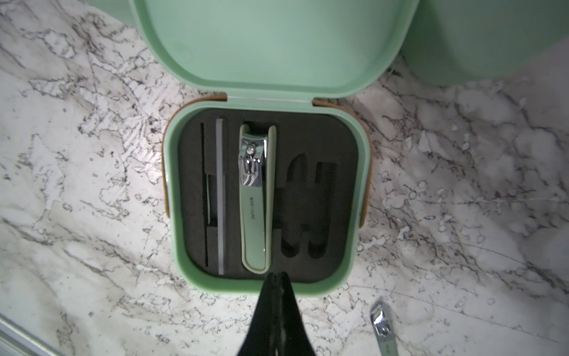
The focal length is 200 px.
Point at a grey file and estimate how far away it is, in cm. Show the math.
Pixel: (219, 197)
Edges: (219, 118), (222, 275)
Span in pixels = √((222 − 219)² + (275 − 118)²) = 157 px
Actual span ≈ 8.9 cm
Depth = focal length × actual span ÷ span in pixels = 200 × 8.9 ÷ 157 = 11.3 cm
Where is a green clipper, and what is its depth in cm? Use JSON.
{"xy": [255, 197], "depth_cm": 11.6}
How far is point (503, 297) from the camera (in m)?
0.150
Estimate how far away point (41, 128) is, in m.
0.121
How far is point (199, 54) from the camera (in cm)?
8.4
